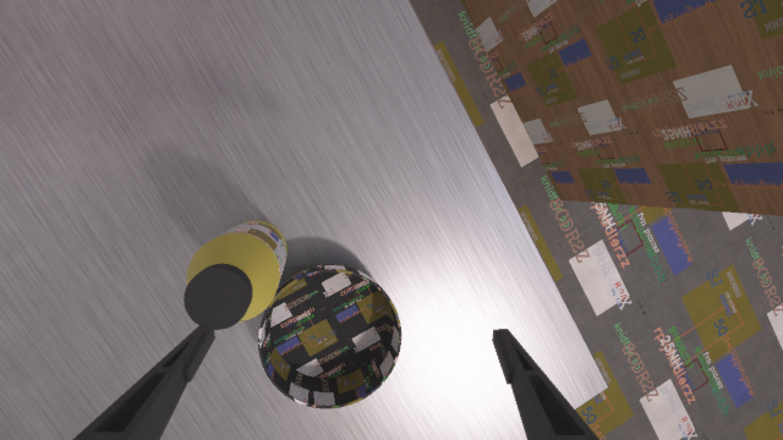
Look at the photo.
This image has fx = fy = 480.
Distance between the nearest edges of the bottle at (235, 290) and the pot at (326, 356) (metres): 0.006
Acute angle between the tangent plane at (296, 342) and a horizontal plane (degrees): 0
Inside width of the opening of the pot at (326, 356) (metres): 0.101
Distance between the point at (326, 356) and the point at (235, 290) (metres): 0.183
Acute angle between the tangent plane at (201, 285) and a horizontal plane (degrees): 0
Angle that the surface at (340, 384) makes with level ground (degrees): 82
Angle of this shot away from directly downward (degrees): 11
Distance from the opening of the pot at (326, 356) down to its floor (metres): 0.043
